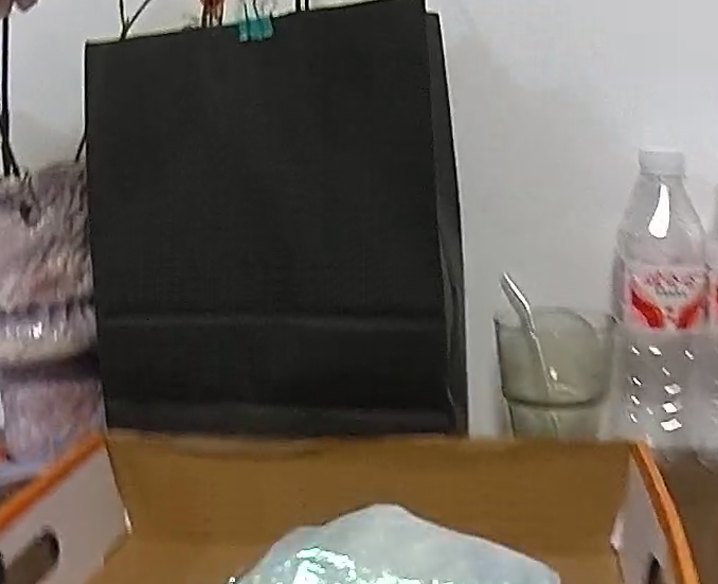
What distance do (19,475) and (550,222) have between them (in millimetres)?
449

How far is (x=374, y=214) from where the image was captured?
48.0 cm

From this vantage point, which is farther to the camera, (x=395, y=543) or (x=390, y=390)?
(x=390, y=390)

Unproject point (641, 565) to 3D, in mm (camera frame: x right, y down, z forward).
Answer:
(141, 131, 356)

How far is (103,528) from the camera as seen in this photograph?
451 millimetres

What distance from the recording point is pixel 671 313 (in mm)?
499

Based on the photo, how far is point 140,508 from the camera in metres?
0.473

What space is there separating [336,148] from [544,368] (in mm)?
211

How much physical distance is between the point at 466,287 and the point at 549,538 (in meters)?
0.219

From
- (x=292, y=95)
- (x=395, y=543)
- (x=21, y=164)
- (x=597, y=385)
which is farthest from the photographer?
(x=21, y=164)

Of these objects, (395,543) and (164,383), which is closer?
(395,543)

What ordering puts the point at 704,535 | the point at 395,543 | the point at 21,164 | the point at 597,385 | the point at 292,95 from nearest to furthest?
the point at 395,543
the point at 704,535
the point at 292,95
the point at 597,385
the point at 21,164

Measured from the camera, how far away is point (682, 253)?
497mm

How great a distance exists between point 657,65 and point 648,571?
354 mm

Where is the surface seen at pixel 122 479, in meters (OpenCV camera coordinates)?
(-0.150, 0.115, 0.472)

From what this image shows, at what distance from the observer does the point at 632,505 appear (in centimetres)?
39.7

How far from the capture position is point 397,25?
0.450 metres

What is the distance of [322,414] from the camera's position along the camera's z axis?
515 millimetres

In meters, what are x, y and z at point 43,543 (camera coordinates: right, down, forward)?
(-0.172, 0.132, 0.389)

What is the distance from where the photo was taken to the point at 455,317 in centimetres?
50.5

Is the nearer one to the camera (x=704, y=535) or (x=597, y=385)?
(x=704, y=535)

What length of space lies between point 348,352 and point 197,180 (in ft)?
0.498
